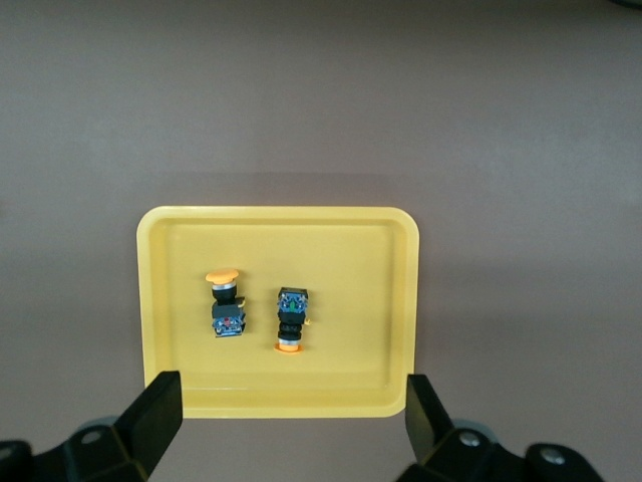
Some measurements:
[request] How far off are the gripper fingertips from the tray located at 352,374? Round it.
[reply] Around 0.37 m
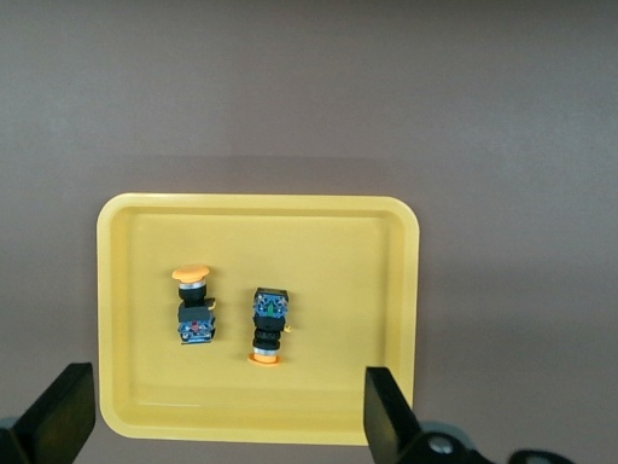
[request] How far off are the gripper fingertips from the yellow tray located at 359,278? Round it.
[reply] Around 0.36 m
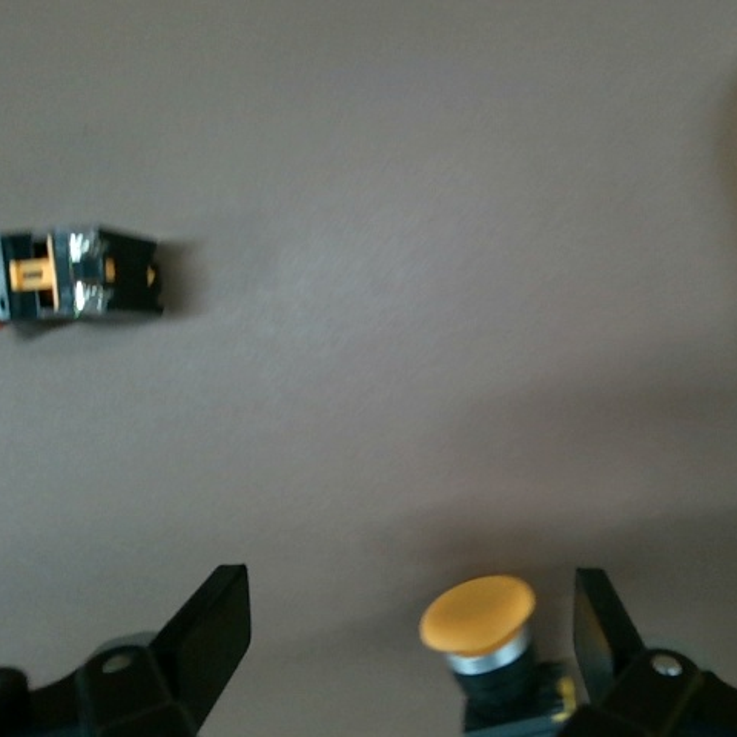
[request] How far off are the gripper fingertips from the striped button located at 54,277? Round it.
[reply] Around 0.16 m
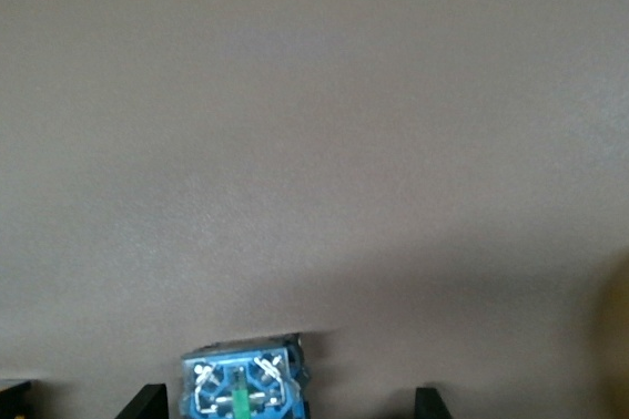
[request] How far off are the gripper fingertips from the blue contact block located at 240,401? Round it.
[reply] Around 0.04 m
